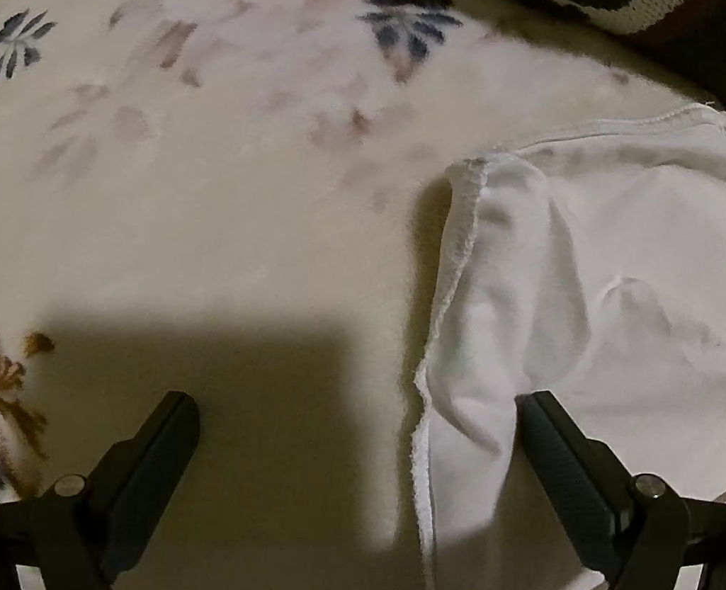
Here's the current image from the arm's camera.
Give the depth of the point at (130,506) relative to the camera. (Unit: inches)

2.7 inches, roughly.

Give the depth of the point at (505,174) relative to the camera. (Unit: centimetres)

It's 10.3 centimetres away.

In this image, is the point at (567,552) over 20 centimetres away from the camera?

No

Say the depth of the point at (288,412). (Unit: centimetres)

Somewhere near 10.6 centimetres.

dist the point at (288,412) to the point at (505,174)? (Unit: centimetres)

Straight line: 8.0 centimetres.

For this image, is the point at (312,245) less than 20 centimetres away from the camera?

Yes

